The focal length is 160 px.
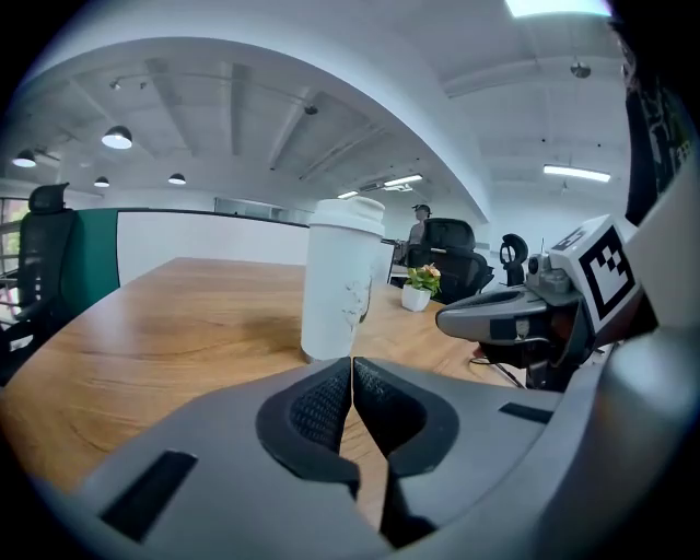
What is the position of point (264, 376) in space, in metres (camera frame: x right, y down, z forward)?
(-0.097, 0.112, 0.160)

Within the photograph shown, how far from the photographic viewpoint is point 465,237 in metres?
0.818

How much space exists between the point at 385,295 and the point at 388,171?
16.409 feet

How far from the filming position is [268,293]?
1.361 feet

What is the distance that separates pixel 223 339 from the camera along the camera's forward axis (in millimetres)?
199

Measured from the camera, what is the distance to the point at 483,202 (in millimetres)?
2749

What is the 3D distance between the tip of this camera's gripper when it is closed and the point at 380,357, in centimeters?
15.3

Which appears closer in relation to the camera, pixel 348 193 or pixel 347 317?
pixel 347 317

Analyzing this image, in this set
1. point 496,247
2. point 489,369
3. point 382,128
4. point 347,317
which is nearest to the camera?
point 347,317

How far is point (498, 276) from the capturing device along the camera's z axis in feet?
10.698

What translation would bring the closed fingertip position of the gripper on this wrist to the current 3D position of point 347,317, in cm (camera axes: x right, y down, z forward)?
(-1.1, -0.8, 7.9)

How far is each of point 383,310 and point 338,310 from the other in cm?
29.7

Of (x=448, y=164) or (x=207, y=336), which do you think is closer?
(x=207, y=336)

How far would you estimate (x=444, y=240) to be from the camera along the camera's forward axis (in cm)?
88.8

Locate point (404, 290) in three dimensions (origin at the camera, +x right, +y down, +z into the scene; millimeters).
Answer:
(176, 38, 515)

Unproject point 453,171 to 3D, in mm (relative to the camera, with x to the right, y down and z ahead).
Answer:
(1418, -1469, 1806)

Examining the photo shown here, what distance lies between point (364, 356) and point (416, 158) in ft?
15.592

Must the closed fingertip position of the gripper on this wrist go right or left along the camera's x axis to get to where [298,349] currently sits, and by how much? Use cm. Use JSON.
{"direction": "left", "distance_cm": 8.3}

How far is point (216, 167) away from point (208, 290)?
6886 millimetres

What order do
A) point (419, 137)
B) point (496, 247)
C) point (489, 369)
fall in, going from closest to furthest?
point (489, 369)
point (419, 137)
point (496, 247)

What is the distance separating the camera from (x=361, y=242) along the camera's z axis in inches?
6.60

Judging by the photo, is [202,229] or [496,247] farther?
[496,247]

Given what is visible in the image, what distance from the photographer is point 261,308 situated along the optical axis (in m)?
0.325

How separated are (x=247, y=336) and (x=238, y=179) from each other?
22.695 feet

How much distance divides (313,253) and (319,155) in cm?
573.7

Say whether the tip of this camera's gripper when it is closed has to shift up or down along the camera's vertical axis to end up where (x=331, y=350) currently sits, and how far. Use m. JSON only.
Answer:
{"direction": "down", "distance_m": 0.036}

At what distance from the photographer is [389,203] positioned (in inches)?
202.29
